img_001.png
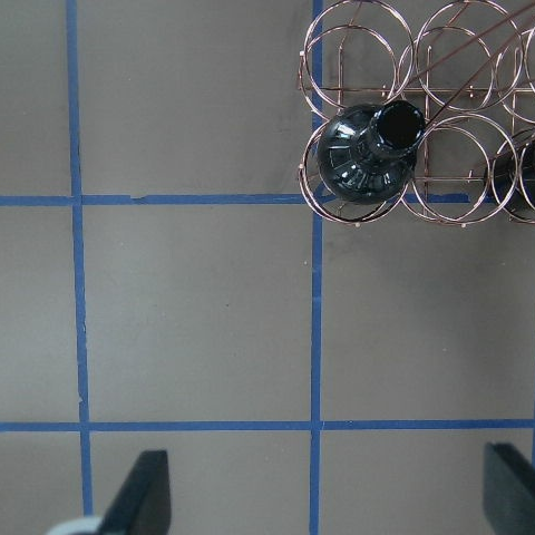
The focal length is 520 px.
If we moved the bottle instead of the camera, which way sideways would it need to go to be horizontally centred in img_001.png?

left

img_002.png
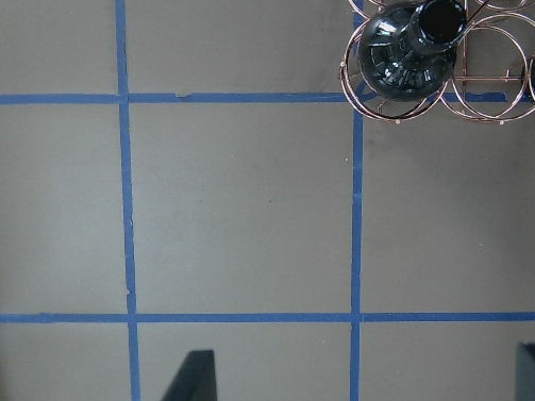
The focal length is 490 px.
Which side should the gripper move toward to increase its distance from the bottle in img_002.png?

left

